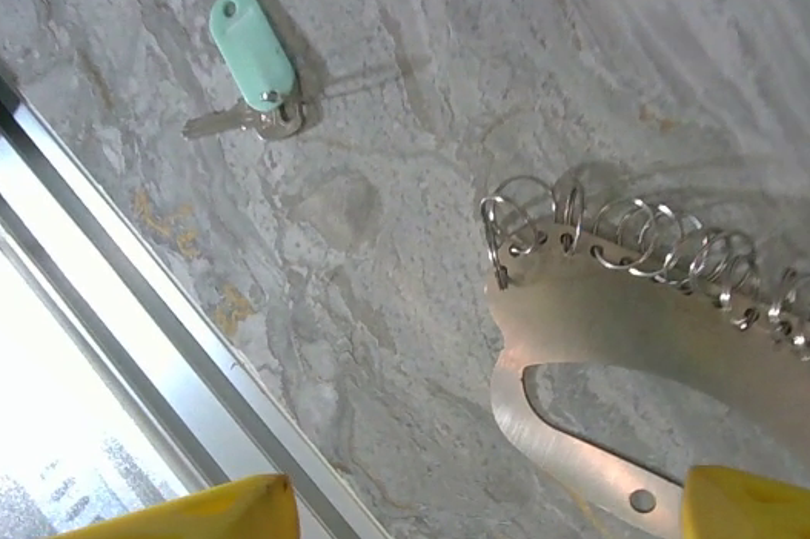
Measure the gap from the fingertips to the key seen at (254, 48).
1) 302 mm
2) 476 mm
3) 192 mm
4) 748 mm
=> 3) 192 mm
